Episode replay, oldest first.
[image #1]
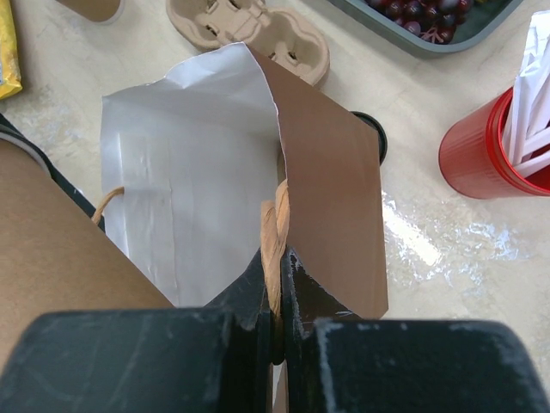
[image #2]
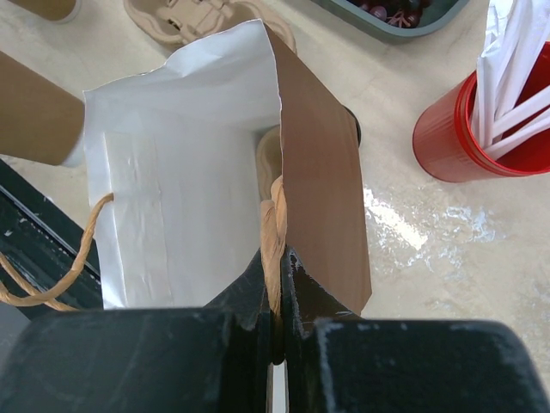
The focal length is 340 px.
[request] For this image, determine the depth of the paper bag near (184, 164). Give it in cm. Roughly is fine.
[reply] 26 cm
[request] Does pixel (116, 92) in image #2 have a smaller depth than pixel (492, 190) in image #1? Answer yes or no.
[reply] yes
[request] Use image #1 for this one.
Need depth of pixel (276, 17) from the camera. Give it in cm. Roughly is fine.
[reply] 39 cm
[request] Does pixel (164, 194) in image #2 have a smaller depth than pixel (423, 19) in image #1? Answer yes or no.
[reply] yes
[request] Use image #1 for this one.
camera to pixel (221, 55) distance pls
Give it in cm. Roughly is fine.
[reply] 17 cm
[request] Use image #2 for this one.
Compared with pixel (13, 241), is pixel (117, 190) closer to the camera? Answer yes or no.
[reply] yes
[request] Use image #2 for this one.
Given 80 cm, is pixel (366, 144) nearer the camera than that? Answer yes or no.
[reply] yes
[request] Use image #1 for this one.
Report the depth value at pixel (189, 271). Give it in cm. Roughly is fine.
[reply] 26 cm
